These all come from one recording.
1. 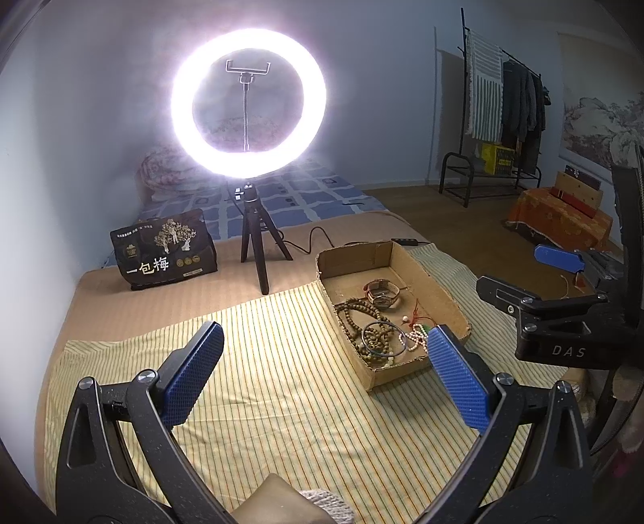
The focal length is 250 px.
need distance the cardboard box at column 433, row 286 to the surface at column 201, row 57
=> approx. 0.529 metres
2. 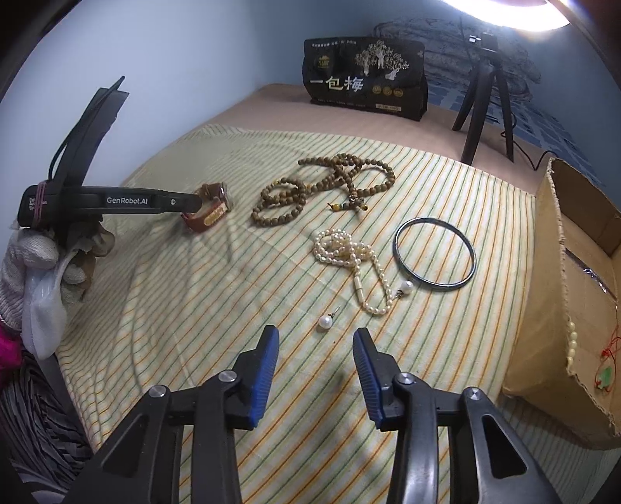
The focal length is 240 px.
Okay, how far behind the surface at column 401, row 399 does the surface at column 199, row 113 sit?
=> approx. 0.364 metres
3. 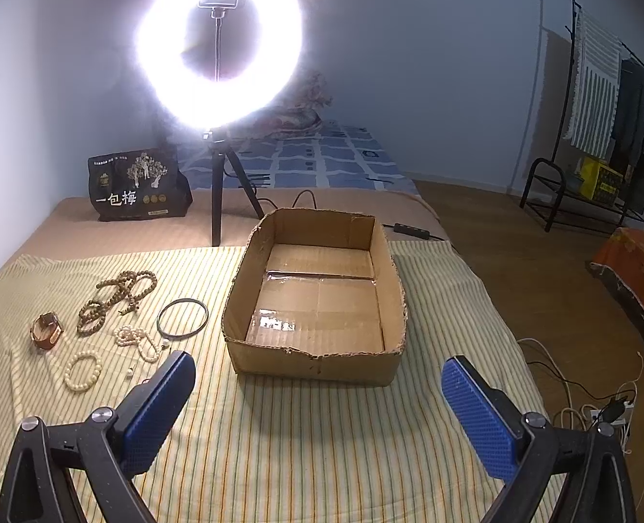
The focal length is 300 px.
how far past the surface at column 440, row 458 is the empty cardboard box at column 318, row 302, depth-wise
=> approx. 0.160 metres
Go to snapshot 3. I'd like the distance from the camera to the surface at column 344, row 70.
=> approx. 1.451 metres
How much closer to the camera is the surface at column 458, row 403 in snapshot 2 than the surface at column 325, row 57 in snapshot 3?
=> 1.338 metres
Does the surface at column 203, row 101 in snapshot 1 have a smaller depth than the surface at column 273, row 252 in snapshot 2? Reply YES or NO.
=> NO
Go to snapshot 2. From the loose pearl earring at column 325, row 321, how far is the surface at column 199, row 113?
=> approx. 0.569 metres
